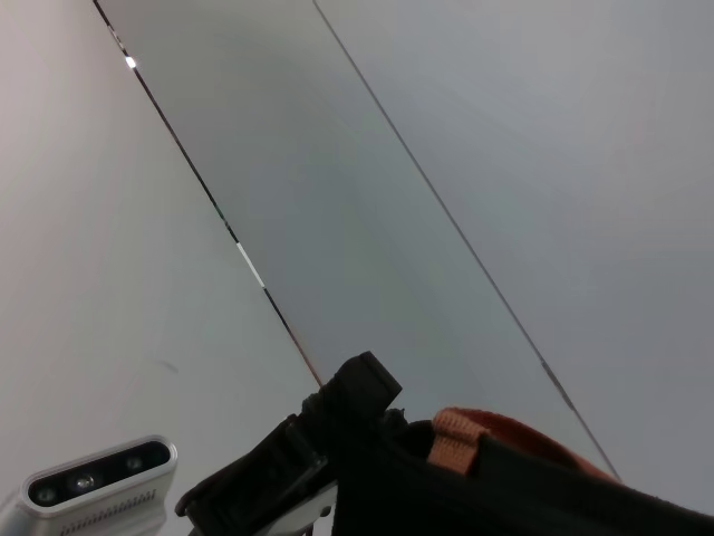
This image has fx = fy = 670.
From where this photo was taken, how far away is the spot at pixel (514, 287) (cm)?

61.4 cm

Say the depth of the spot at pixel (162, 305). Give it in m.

0.903 m

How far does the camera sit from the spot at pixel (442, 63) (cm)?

58.6 cm

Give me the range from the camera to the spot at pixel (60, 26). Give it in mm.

1006 mm

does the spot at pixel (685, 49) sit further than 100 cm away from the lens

no

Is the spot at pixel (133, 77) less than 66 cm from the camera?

no

